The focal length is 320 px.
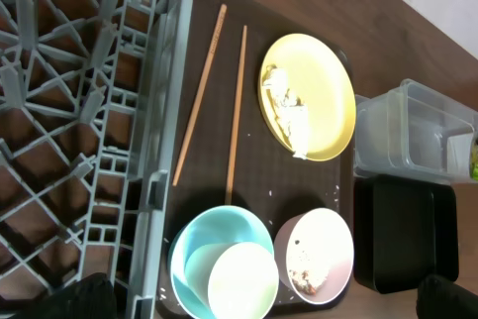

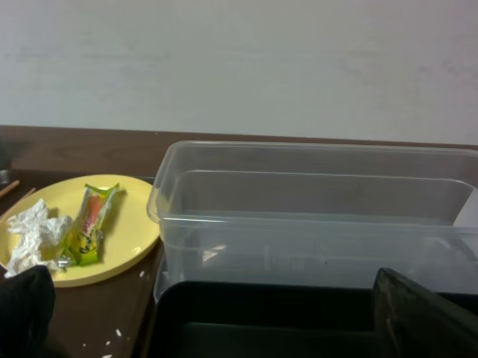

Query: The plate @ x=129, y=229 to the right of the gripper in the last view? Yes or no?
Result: no
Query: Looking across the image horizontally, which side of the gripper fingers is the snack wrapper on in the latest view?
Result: left
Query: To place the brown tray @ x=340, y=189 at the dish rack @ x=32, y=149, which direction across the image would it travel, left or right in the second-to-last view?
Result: left
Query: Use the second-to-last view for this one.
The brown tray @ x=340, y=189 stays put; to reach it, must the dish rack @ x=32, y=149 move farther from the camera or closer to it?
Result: farther
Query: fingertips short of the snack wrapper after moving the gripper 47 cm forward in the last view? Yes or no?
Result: no
